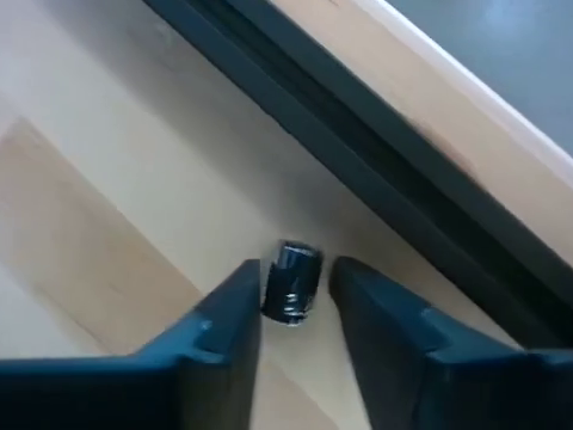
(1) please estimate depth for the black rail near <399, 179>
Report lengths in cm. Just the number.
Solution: 8.7
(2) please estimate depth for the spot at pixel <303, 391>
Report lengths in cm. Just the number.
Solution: 10.9
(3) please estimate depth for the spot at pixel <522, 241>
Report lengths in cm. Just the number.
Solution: 8.4
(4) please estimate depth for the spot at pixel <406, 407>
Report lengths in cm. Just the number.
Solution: 6.7
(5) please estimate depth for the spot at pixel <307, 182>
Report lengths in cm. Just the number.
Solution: 10.5
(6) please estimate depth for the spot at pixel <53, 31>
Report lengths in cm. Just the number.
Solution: 11.2
